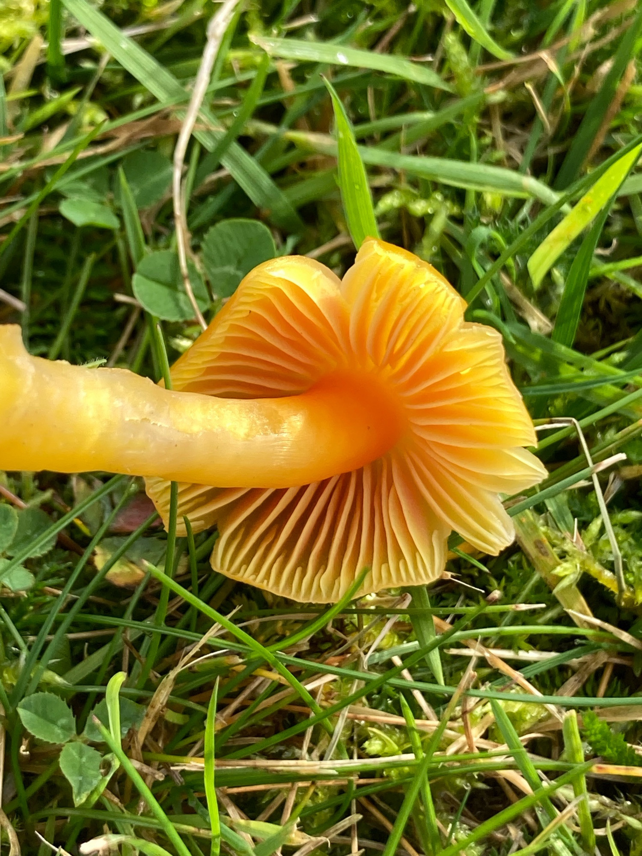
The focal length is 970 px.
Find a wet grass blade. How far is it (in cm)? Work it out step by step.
Location: (351, 58)
Edges: (251, 39), (452, 87)
Apparent size = √((452 − 251)² + (87 − 39)²) = 207 px
True size ≈ 2.7 cm
Depth = focal length × true size / apparent size = 970 × 2.7 / 207 = 12.7 cm
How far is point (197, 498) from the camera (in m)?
0.117
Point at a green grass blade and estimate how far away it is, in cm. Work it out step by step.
Location: (441, 169)
Edges: (284, 133), (556, 195)
Apparent size = √((556 − 284)² + (195 − 133)²) = 279 px
True size ≈ 3.6 cm
Depth = focal length × true size / apparent size = 970 × 3.6 / 279 = 12.5 cm
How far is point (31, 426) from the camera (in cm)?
9.0
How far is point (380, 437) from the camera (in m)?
0.114
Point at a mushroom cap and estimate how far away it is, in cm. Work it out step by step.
Location: (399, 482)
Edges: (362, 245), (362, 591)
Apparent size = 591 − 245 = 346 px
True size ≈ 3.9 cm
Depth = focal length × true size / apparent size = 970 × 3.9 / 346 = 10.9 cm
